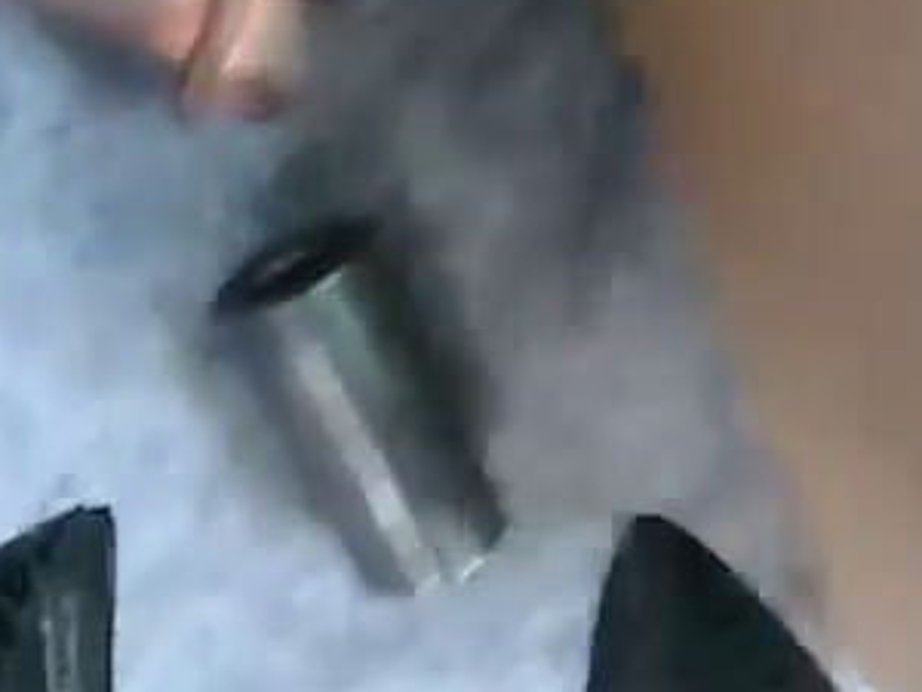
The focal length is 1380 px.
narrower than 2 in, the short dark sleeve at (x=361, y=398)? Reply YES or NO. YES
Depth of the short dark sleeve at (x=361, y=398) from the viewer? 14.2 cm
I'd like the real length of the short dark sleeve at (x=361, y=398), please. 4.2 cm
